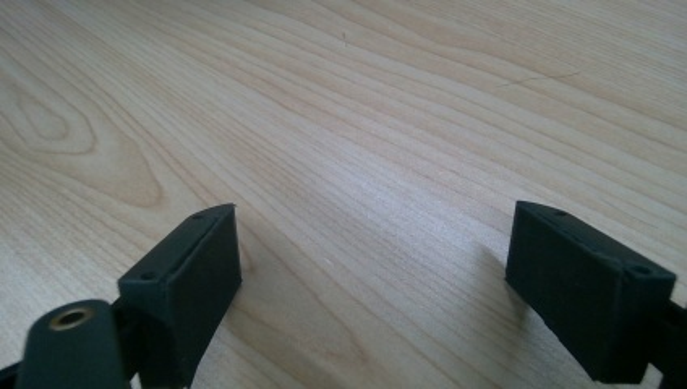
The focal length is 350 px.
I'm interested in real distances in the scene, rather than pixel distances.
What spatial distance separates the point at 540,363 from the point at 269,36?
15.6cm

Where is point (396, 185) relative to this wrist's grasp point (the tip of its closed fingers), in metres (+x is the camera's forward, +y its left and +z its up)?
(0.006, -0.009, 0.009)

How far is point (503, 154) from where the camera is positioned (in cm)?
12.4

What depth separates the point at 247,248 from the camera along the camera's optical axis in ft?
0.35

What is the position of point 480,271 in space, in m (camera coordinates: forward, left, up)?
(0.103, -0.041, -0.023)

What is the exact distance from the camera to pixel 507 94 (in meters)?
0.14

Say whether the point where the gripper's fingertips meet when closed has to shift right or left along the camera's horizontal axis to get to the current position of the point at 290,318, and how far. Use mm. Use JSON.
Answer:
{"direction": "left", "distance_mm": 23}

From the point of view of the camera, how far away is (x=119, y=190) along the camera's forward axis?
11.7cm

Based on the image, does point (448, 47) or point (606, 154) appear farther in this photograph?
point (448, 47)

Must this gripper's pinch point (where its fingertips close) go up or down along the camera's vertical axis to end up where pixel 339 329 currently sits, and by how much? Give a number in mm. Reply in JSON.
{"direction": "down", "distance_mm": 29}

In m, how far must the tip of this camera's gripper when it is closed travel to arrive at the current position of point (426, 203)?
0.02

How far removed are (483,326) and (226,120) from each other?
0.11m

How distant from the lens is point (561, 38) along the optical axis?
155 millimetres

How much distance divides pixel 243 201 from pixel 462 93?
9.3cm

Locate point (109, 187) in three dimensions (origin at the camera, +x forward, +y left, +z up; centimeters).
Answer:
(11.7, 7.8, 0.2)

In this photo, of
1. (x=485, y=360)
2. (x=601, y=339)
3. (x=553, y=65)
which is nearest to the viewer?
(x=601, y=339)

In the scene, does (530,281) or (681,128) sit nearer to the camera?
(530,281)

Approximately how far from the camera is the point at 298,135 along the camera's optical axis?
12.8cm

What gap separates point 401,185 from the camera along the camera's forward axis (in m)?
0.12

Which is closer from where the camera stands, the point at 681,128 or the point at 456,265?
the point at 456,265

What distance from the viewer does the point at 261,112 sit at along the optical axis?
0.439 ft

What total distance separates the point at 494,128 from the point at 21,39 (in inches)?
8.04

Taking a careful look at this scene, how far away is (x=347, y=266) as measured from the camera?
104 millimetres

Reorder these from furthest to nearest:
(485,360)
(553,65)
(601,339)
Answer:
1. (553,65)
2. (485,360)
3. (601,339)

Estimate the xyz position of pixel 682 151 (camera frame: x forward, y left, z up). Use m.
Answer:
(0.125, -0.121, 0.015)

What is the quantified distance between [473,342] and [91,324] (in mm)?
86
